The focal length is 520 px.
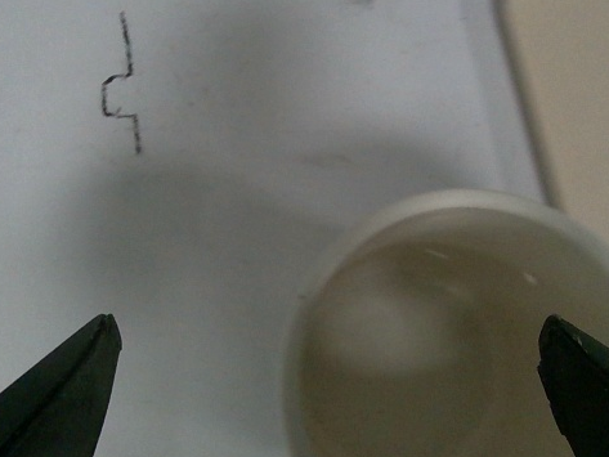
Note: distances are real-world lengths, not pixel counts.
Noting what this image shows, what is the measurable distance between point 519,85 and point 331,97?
0.084m

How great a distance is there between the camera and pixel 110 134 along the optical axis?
0.216 m

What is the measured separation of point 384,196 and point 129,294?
111 mm

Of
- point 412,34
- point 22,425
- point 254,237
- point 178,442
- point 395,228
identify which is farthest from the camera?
point 412,34

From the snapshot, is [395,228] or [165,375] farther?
[165,375]

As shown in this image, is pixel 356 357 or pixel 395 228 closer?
pixel 395 228

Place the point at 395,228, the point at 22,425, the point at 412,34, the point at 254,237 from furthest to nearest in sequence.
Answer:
the point at 412,34 > the point at 254,237 > the point at 395,228 > the point at 22,425

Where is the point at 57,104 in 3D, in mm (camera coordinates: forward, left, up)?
(217, 109, 54)

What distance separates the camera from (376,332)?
20.3 centimetres

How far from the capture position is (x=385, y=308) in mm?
205

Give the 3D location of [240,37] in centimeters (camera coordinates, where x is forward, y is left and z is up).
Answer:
(23.1, 3.0, 8.7)

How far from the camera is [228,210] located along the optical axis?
0.694 ft

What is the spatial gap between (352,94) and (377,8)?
47mm

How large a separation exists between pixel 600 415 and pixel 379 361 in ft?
0.383

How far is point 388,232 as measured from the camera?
0.135 m

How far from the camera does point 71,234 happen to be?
0.670 feet

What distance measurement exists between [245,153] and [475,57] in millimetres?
115

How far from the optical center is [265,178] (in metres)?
0.216

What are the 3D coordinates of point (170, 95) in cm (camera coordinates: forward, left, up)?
(22.2, 5.9, 5.9)

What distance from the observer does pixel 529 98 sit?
9.06 inches

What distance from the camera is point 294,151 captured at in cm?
22.0

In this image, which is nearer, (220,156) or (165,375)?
(165,375)

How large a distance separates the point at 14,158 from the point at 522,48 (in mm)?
231
